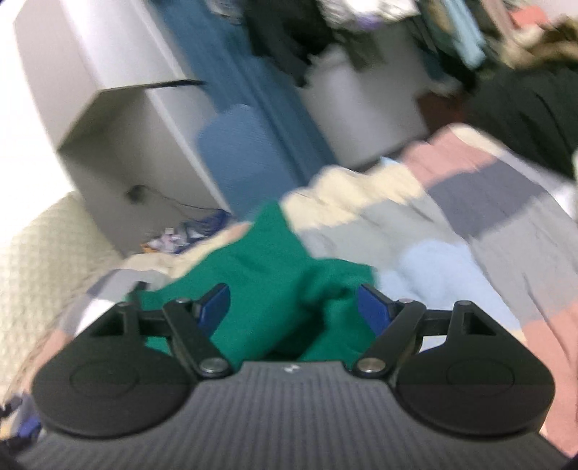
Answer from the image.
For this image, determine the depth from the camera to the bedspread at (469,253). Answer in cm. ~28.1 centimeters
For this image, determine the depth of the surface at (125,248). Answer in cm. ~117.2 centimeters
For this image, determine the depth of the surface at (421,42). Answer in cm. ~103.5 centimeters
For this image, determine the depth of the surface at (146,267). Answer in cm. ~78.5 centimeters
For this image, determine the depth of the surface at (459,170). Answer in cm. ~42.0 centimeters
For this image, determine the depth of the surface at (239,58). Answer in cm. ~174.0 centimeters
